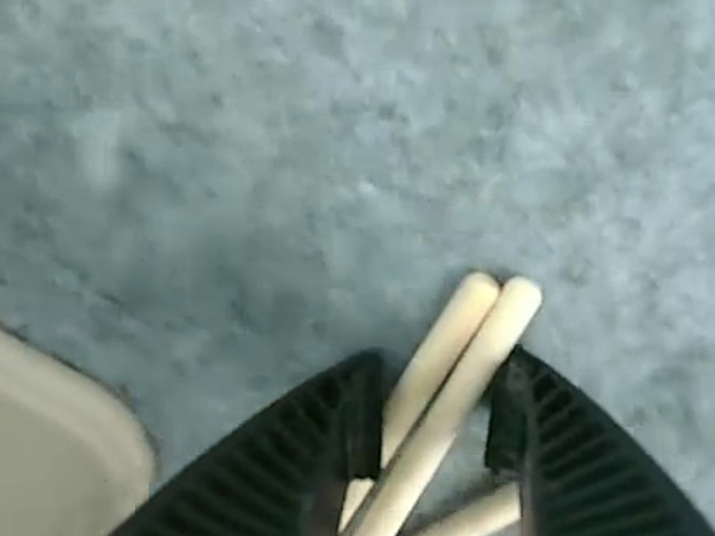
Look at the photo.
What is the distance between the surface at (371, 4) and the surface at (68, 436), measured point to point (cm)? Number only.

7.7

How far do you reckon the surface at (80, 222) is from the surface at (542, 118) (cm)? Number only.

6.6

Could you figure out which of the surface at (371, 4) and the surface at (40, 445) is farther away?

surface at (40, 445)

